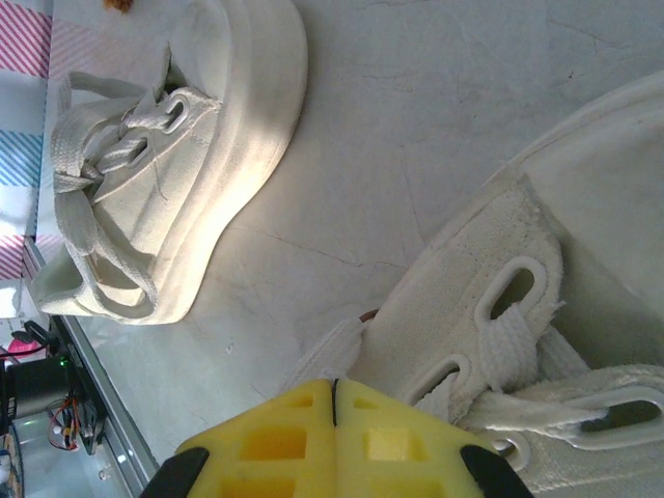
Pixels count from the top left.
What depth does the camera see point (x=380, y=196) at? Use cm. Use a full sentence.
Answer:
Relative to the camera, point (x=380, y=196) sits at a depth of 18.8 cm.
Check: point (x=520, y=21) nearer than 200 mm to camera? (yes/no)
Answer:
yes
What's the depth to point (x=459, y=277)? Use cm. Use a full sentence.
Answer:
Point (x=459, y=277) lies at roughly 11.2 cm from the camera.
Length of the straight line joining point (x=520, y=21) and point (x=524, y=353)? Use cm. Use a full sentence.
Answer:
Point (x=524, y=353) lies at a distance from point (x=520, y=21) of about 11.8 cm.
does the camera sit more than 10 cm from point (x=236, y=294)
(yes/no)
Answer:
yes
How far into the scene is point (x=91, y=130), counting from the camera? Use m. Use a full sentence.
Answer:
Point (x=91, y=130) lies at roughly 0.214 m from the camera.
